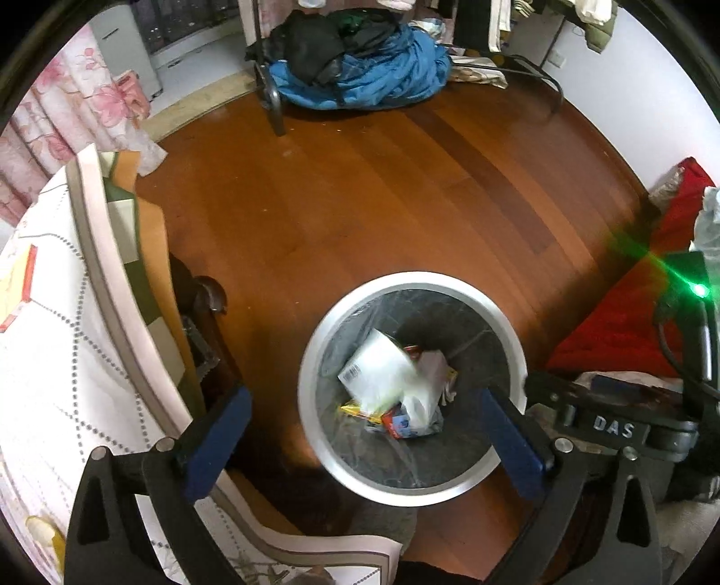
which one closer to camera, point (148,339) or point (162,134)?
Answer:
point (148,339)
Point (191,173) — depth?
Answer:
645 mm
Checking: how far is point (327,348) from point (467,521)?
Answer:
534 mm
